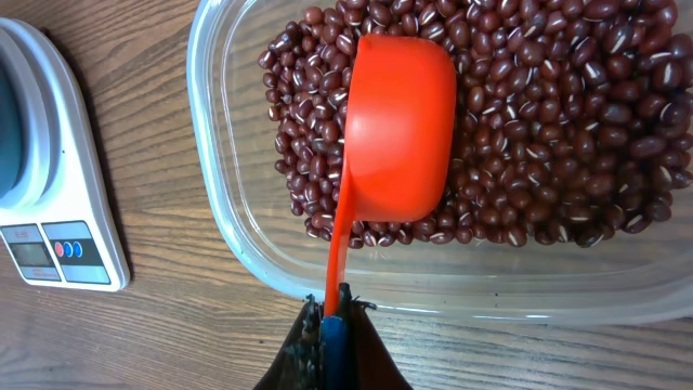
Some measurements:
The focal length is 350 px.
| camera-to-point at <33, 164> distance (millimeters) | 247 |
| the point at <345, 81> z distance from camera (millimeters) | 128 |
| depth to the point at <112, 330> (millimeters) | 317 |
| distant one of the point at <499, 52>, the point at <34, 172> | point at <34, 172> |
| nearest to cam (the point at <416, 189>|the point at <121, 62>) | point at <416, 189> |
| Distance (the point at <416, 189>, the point at <34, 172>) (millimeters) | 285 |
| straight-line distance the point at <499, 52> to the point at <112, 330> (millimeters) | 372 |
